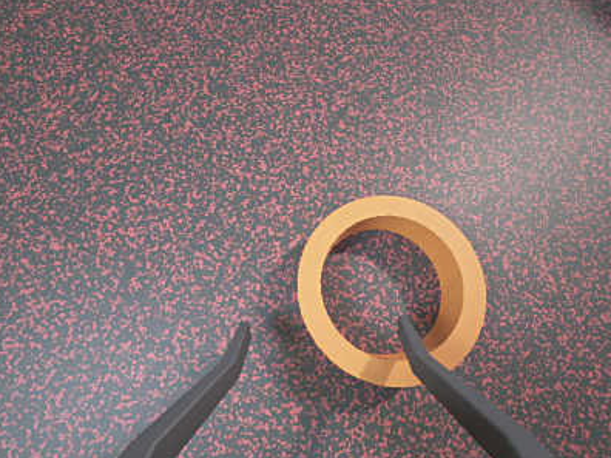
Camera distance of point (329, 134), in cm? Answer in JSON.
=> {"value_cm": 19.6}
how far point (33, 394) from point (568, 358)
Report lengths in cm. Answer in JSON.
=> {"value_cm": 29.9}
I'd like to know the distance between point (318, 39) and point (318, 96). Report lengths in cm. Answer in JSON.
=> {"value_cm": 5.2}
